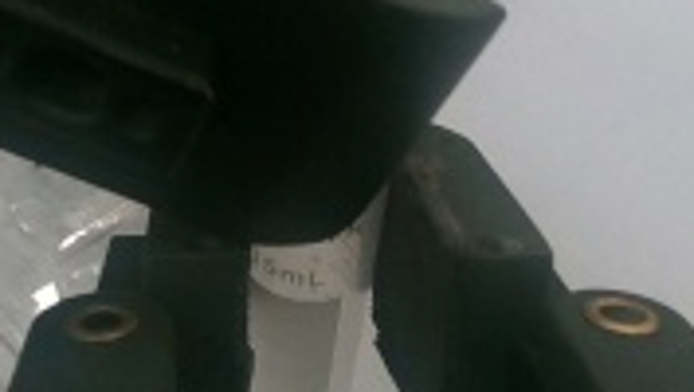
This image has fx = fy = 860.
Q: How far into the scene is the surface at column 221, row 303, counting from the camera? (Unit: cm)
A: 8.8 centimeters
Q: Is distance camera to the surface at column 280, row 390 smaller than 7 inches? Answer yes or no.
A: Yes
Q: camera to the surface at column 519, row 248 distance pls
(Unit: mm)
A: 90 millimeters
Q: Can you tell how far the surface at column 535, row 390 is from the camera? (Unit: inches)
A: 3.6 inches
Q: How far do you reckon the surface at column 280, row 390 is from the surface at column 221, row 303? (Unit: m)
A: 0.038 meters
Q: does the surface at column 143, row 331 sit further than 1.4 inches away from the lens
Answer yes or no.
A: Yes
